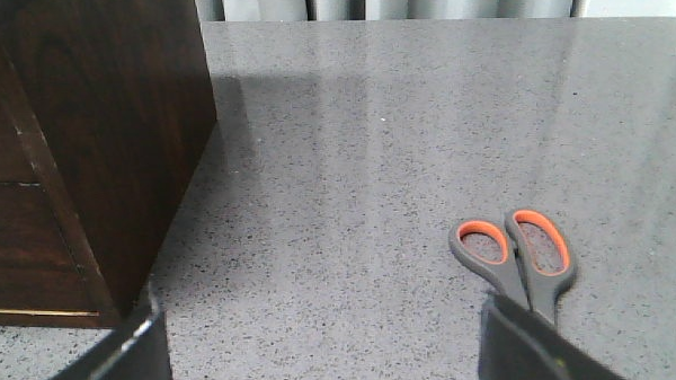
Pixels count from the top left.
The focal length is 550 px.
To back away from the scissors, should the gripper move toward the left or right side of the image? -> left
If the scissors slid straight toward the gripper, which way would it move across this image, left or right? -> left
